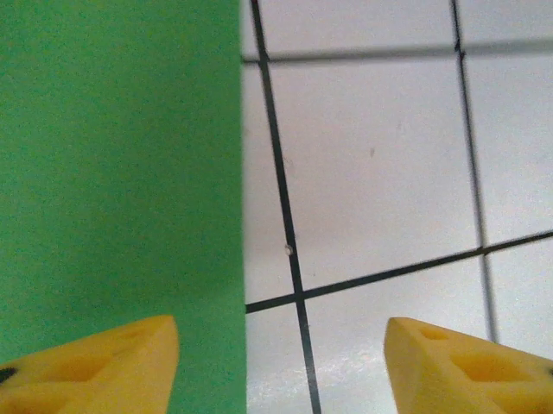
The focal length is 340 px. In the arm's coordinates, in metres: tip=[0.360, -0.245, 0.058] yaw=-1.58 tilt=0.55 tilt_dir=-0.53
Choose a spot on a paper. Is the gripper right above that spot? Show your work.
Paper: at (112, 172)
Where the gripper would land: (244, 293)
Error right in the image ≈ -0.050 m
Error up in the image ≈ 0.048 m
Image right, in the arm's axes = (cos(yaw), sin(yaw)) = (cos(-1.58), sin(-1.58)) = (-0.009, -1.000)
Image up, in the arm's axes = (-sin(yaw), cos(yaw)) = (1.000, -0.009)
Move = error right · image right + error up · image up = -0.050 · (-0.009, -1.000) + 0.048 · (1.000, -0.009) = (0.048, 0.050) m
Target = tip + move = (0.360, -0.245) + (0.048, 0.050) = (0.408, -0.195) m
Length of the move = √(0.048² + 0.050²) = 0.069 m
Lined up (within 0.02 m)? 0.069 ≥ 0.02, so no
